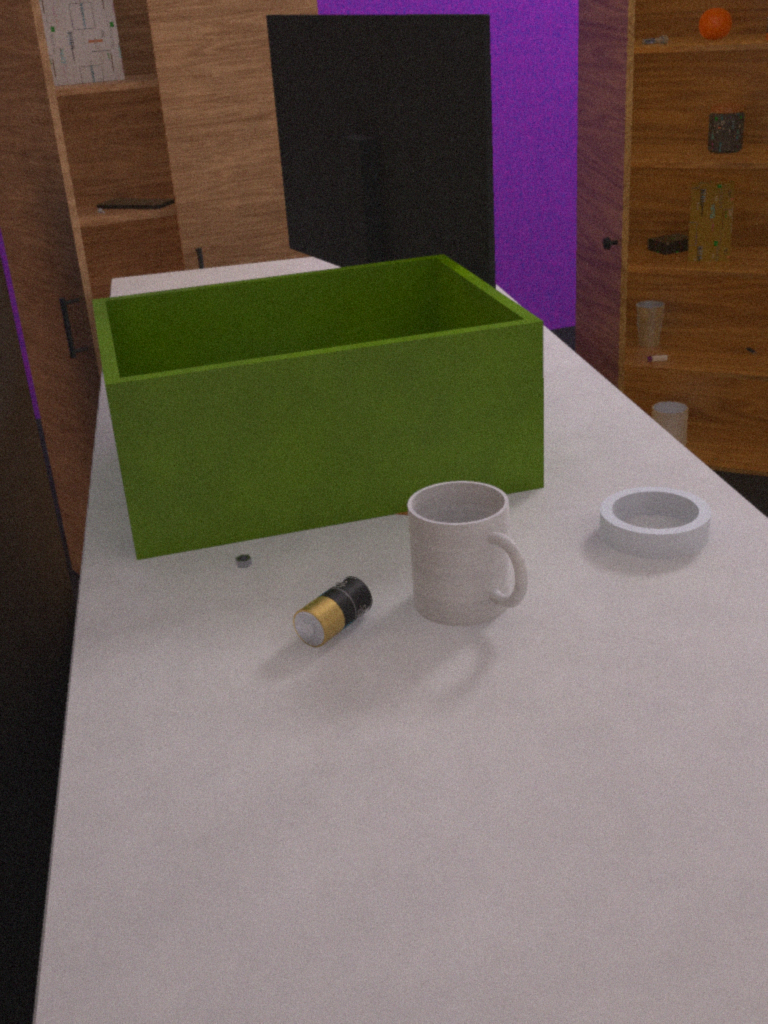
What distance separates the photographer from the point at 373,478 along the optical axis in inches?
41.96

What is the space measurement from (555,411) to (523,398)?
240mm

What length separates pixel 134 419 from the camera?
981mm

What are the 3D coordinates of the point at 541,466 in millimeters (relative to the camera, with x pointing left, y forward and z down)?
(-154, 1109, -45)

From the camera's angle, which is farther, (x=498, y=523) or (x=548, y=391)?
(x=548, y=391)

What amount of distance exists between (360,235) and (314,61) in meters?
0.25

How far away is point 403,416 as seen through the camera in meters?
1.05

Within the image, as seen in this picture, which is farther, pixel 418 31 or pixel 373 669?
pixel 418 31

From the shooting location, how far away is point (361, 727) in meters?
0.79

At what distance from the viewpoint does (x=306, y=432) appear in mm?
1029

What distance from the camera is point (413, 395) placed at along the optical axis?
1.04m

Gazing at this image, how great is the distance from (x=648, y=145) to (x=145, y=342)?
190.2cm

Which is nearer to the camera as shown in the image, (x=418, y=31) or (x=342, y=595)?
(x=342, y=595)

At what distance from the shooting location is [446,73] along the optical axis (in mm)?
1259

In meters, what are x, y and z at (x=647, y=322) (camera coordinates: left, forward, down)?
(-0.665, 2.852, -0.478)

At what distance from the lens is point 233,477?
1.03 metres

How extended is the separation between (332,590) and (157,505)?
0.22 metres

